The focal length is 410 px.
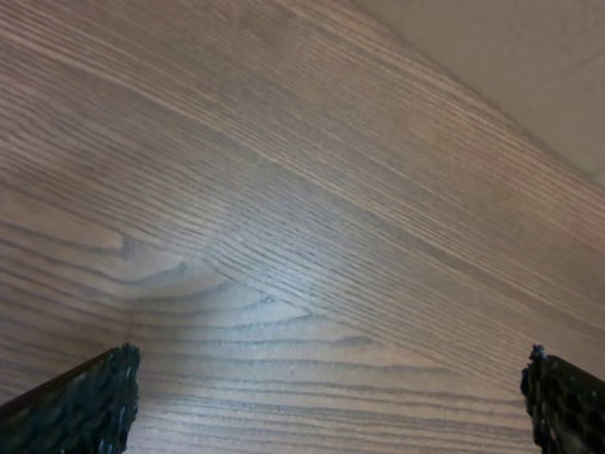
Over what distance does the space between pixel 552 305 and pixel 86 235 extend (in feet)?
1.339

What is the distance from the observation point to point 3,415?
6.6 centimetres

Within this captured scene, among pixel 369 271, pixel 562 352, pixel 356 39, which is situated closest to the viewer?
pixel 369 271

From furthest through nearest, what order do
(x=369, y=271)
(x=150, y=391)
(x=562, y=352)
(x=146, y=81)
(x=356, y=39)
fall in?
(x=562, y=352)
(x=356, y=39)
(x=369, y=271)
(x=146, y=81)
(x=150, y=391)

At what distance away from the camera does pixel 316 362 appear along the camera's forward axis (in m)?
0.291

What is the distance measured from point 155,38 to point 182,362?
214 mm

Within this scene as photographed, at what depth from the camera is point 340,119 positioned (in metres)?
0.328

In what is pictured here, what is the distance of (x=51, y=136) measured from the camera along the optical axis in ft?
0.831

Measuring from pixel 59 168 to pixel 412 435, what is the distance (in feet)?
1.006

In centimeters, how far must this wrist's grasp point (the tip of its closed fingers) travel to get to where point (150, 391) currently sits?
19.6

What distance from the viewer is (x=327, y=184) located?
0.314 m

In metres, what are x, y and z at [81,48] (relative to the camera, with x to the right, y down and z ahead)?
(-0.137, -0.111, 0.266)

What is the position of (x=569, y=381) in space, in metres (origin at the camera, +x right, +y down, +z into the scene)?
(0.054, 0.032, 0.078)

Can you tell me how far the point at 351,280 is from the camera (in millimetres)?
310

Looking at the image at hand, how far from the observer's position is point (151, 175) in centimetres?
27.0

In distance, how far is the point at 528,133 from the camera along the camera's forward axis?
16.13 inches

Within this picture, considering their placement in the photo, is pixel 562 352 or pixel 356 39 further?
pixel 562 352

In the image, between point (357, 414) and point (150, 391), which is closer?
point (150, 391)

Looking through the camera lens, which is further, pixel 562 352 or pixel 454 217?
pixel 562 352

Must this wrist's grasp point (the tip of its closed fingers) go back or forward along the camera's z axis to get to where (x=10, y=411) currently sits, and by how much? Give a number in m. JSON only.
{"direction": "back", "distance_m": 0.028}

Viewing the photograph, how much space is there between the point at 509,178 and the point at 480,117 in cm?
6.7

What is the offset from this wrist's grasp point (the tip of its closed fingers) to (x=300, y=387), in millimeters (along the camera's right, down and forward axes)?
(-8, 78, 189)

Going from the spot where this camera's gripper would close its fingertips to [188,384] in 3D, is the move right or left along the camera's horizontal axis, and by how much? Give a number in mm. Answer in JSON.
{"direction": "left", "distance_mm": 77}

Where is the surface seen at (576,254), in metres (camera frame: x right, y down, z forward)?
(0.293, 0.029, 0.412)

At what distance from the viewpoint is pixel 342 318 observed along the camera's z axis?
0.995 ft

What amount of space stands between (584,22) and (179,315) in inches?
13.93

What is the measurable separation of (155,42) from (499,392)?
390mm
